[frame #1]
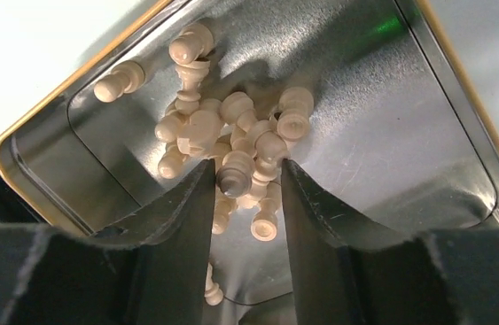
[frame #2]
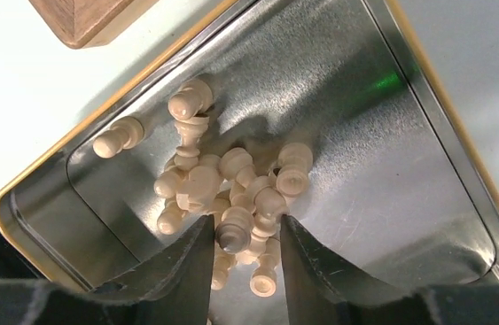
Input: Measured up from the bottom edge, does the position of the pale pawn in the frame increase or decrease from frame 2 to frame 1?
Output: increase
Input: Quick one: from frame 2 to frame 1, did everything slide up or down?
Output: up
